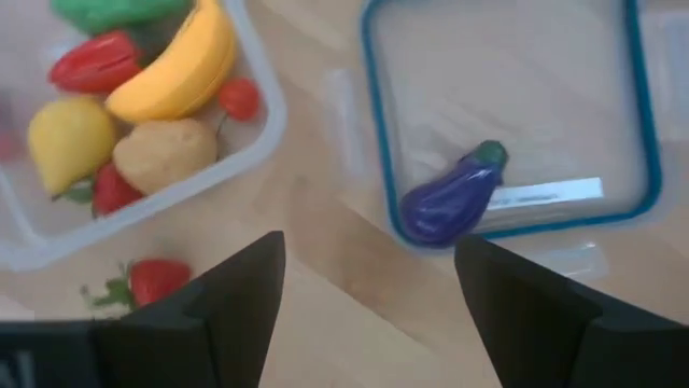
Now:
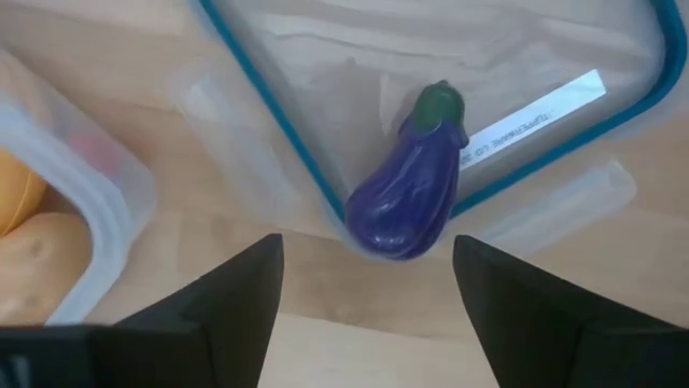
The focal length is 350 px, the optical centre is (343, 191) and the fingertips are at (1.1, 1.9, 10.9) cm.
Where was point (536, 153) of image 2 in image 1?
[543, 219]
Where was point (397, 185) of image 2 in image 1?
[445, 193]
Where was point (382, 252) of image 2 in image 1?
[418, 235]
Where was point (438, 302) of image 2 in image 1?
[432, 309]
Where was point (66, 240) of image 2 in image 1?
[205, 141]
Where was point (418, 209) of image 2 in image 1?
[450, 217]
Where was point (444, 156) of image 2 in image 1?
[481, 189]
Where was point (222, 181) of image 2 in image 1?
[319, 154]
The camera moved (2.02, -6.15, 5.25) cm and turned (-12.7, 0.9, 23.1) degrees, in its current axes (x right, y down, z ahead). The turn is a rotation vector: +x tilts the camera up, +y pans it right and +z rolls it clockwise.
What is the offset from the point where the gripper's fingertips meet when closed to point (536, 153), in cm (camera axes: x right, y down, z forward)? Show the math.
In image 1: (543, 219)
Lens distortion: small
With the camera's turn undone = (543, 219) rotated by (12.7, -0.9, -23.1) degrees = (521, 61)
Shift in y = 61 - 153 = -92 px
Pixels from centre = 61 - 191 = -130 px
Depth = (focal length · move down - pixels from centre · move ahead) / shift = (350 · (-6.15) - (-130) · 5.25) / (-92) = (-2152.5 - (-682.5)) / (-92) = -1470 / (-92) = 16.0 cm
Right of the camera = (x - centre x) · depth / focal length = (536 - 343) · 16.0 / 350 = 8.8 cm
Down from the camera = (y - centre y) · depth / focal length = (153 - 191) · 16.0 / 350 = -1.7 cm
Offset = (right, down, depth) - fingertips = (8.8, -1.7, 16.0) - (1.1, 1.9, 10.9) = (7.7, -3.6, 5.1) cm
Between the fingers? no
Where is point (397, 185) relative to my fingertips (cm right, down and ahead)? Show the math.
In image 1: (445, 193)
Lens distortion: small
With the camera's turn undone = (445, 193) rotated by (12.7, -0.9, -23.1) degrees = (419, 76)
Shift in y = 76 - 185 = -109 px
Pixels from centre = 76 - 191 = -115 px
Depth = (focal length · move down - pixels from centre · move ahead) / shift = (350 · (-6.15) - (-115) · 5.25) / (-109) = (-2152.5 - (-603.75)) / (-109) = -1548.75 / (-109) = 14.2 cm
Right of the camera = (x - centre x) · depth / focal length = (397 - 343) · 14.2 / 350 = 2.2 cm
Down from the camera = (y - centre y) · depth / focal length = (185 - 191) · 14.2 / 350 = -0.2 cm
Offset = (right, down, depth) - fingertips = (2.2, -0.2, 14.2) - (1.1, 1.9, 10.9) = (1.1, -2.1, 3.3) cm
Between the fingers? no
